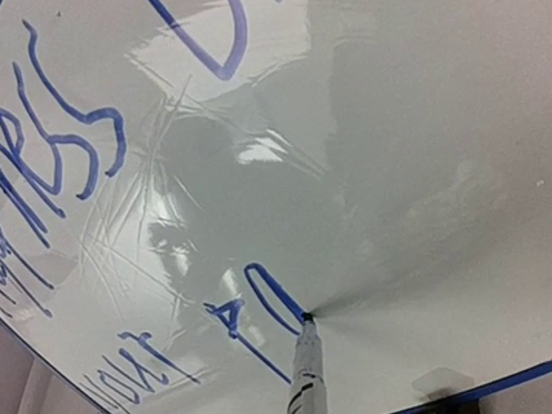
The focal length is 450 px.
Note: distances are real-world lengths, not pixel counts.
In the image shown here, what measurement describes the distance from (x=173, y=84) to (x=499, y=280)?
4.17 inches

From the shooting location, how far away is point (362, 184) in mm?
114

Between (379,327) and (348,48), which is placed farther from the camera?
(379,327)

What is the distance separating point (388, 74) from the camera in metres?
0.097

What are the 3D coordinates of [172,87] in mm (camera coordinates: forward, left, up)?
(115, 28, 32)

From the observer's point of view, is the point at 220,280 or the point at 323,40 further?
the point at 220,280

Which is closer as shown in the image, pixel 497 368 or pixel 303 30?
pixel 303 30

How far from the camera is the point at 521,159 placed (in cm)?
9.6

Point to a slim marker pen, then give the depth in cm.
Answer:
(308,413), 9.4 cm

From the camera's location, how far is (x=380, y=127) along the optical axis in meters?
0.104

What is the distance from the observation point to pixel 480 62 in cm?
8.8

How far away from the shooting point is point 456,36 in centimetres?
8.7

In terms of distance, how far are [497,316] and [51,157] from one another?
0.513 feet

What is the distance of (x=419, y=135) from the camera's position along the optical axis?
102 millimetres

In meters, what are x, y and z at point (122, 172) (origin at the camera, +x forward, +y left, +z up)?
(0.136, 0.049, 0.011)

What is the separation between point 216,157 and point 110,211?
0.162 ft

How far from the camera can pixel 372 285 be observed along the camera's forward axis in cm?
13.0

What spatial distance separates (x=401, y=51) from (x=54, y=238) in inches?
5.69
